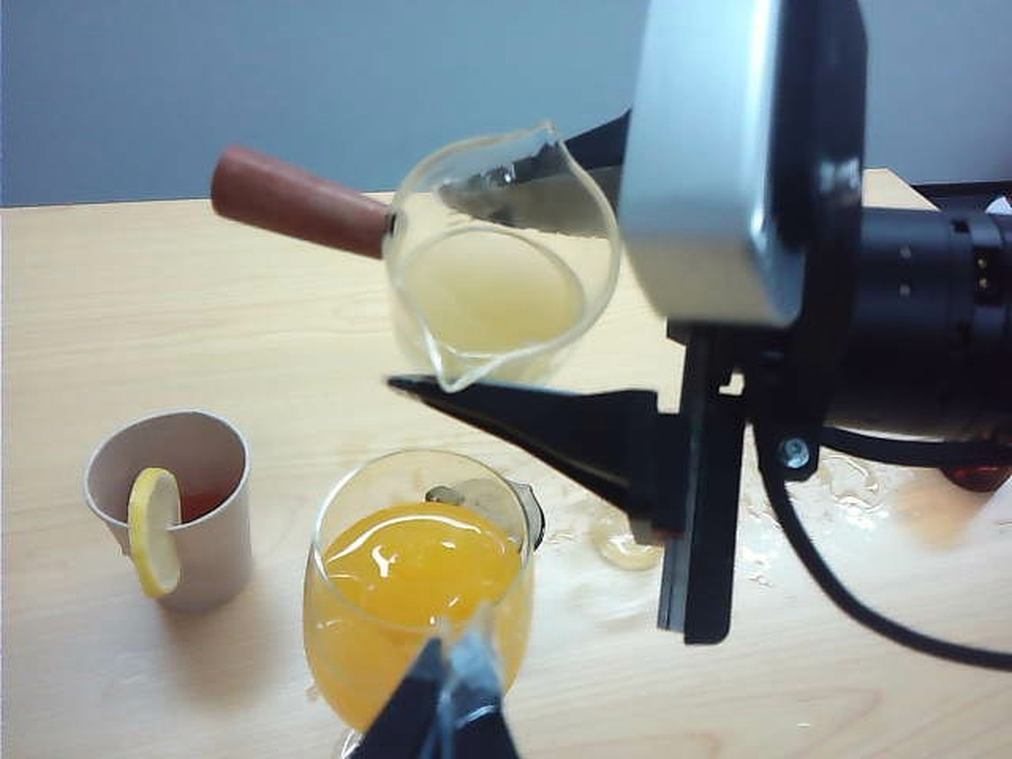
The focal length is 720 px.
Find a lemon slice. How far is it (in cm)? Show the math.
Pixel: (151, 530)
Opposite edges: (152, 468), (155, 598)
Size in the image = sqrt((155 - 152)^2 + (598 - 468)^2) = 130 px
Real size ≈ 5.5 cm
Distance = focal length * real size / size in the image = 720 * 5.5 / 130 = 30.5 cm
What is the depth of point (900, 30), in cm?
210.4
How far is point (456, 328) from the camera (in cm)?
17.5
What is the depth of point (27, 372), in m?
0.50
